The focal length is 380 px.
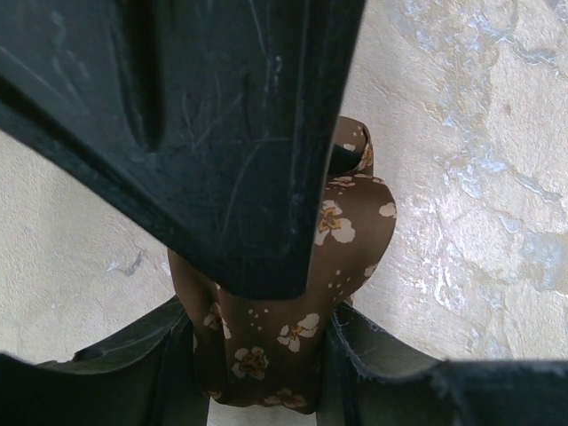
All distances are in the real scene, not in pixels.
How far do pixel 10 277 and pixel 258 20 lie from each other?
163 millimetres

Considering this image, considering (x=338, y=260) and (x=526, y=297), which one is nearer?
(x=338, y=260)

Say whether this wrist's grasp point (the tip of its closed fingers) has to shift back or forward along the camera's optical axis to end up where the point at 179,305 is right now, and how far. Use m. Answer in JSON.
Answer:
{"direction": "back", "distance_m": 0.044}

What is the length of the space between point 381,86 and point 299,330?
4.74 inches

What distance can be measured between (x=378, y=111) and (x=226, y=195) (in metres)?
0.129

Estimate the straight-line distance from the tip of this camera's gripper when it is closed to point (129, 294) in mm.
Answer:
56

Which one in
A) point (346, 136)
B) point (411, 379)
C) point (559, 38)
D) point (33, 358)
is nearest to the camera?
point (411, 379)

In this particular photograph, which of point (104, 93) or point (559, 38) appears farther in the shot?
point (559, 38)

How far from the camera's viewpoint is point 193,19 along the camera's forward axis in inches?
1.69

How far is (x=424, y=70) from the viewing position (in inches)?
6.67

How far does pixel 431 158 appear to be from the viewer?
0.164 metres

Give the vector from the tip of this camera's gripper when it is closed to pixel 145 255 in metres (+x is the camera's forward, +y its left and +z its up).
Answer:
(0.008, 0.049, 0.008)

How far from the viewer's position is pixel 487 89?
0.553ft

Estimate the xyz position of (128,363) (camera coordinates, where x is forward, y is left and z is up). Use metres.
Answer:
(0.064, 0.026, -0.025)

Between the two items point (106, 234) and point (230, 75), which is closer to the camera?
point (230, 75)

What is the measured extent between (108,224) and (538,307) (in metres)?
0.180

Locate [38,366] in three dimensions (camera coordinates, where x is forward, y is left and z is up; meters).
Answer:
(0.040, 0.026, -0.016)

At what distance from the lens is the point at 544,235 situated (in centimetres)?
16.0

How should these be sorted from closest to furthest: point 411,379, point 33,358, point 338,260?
point 411,379 → point 338,260 → point 33,358

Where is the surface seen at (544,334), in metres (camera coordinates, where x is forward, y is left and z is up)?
(0.154, -0.106, -0.049)

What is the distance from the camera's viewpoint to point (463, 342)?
0.154m

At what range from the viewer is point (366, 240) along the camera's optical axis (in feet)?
0.298

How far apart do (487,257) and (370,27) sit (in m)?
0.112

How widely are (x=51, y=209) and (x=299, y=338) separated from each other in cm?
12.5

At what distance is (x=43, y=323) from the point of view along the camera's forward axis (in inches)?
5.99

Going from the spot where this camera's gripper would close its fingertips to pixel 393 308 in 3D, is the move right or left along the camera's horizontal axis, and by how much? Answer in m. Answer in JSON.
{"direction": "right", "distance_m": 0.052}

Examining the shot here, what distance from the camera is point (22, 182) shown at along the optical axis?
0.160 m
